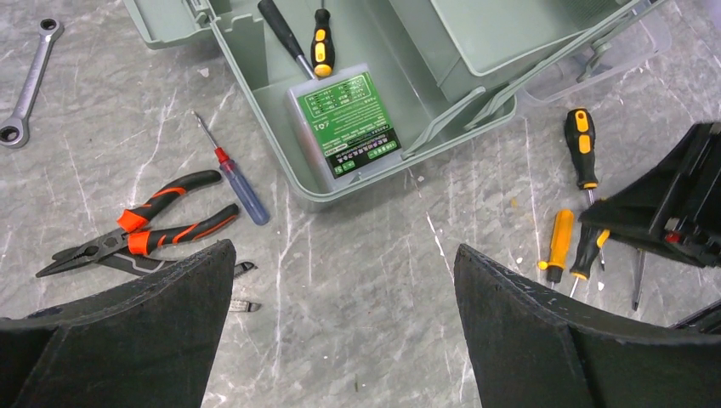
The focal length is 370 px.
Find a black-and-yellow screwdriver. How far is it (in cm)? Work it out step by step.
Position in the image: (579, 129)
Edges: (574, 110), (594, 190)
Span in the image = √((594 − 574)² + (190 − 110)²) = 82 px
Real span ≈ 10.1 cm
Depth = focal length × real span ÷ span in the image = 370 × 10.1 ÷ 82 = 45.6 cm
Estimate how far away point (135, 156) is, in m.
0.350
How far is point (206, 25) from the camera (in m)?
0.292
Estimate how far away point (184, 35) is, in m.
0.290
